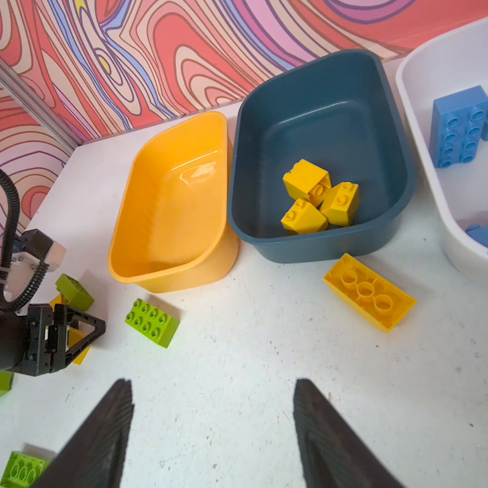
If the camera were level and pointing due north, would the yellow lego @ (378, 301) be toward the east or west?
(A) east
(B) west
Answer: A
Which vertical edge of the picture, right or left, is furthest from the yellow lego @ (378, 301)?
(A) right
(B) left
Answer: B
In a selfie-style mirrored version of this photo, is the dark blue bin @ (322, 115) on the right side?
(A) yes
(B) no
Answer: B
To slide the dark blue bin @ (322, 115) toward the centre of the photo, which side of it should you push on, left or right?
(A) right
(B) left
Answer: A
